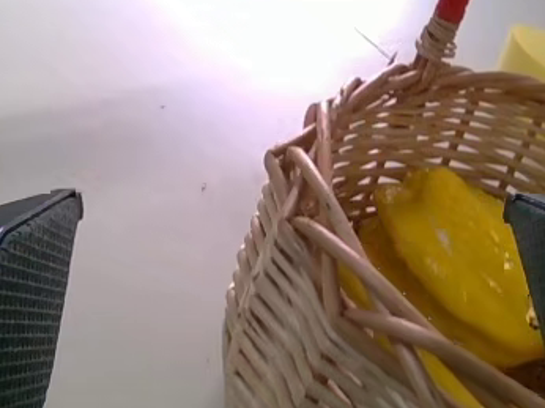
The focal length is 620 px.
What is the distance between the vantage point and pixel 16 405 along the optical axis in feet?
0.243

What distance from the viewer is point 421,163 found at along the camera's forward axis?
0.929 feet

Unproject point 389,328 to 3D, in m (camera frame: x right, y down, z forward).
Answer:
(0.026, 0.027, 0.141)

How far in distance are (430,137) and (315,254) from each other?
0.131 m

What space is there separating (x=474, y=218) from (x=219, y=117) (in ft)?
0.618

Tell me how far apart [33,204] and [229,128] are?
11.84 inches

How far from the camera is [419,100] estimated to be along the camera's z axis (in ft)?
0.858

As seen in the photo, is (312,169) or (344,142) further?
(344,142)

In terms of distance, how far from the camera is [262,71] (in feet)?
1.479

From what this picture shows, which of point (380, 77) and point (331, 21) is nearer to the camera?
point (380, 77)

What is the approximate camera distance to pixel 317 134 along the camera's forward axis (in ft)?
0.660

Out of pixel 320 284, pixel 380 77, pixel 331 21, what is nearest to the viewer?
pixel 320 284

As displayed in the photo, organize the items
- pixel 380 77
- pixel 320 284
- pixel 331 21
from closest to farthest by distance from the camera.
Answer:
pixel 320 284 → pixel 380 77 → pixel 331 21

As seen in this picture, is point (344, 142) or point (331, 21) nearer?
point (344, 142)

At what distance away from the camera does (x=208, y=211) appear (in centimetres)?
31.7

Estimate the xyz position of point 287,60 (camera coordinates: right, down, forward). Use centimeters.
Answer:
(1.1, -11.0, 47.2)

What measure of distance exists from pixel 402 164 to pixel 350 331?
14.5cm

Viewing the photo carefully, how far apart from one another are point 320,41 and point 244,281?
0.342m

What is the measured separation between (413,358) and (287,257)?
0.048 metres

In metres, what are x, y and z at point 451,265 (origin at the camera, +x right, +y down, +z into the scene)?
(0.068, 0.023, 0.244)

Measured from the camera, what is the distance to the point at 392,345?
0.142m

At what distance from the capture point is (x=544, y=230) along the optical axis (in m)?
0.093

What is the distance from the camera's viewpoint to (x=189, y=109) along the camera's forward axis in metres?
0.395
